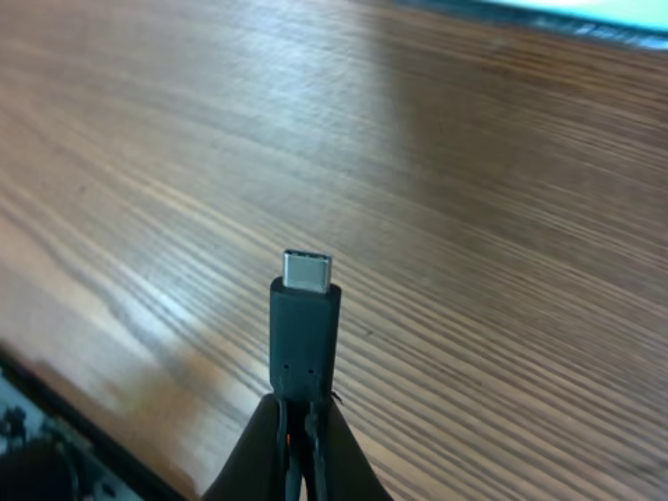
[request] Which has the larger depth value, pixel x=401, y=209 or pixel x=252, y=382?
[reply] Pixel x=252, y=382.
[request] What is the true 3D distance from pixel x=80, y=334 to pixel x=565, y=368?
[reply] Approximately 35.6 cm.
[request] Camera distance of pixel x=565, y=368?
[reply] Approximately 23.9 cm.
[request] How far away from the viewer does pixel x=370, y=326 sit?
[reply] Approximately 27.4 cm.
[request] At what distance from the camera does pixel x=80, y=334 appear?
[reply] Approximately 36.6 cm.
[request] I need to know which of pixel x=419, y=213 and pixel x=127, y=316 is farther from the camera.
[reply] Pixel x=127, y=316.
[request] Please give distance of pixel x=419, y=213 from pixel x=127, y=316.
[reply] Approximately 23.9 cm.
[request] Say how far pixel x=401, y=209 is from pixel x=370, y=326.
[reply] Approximately 7.2 cm.
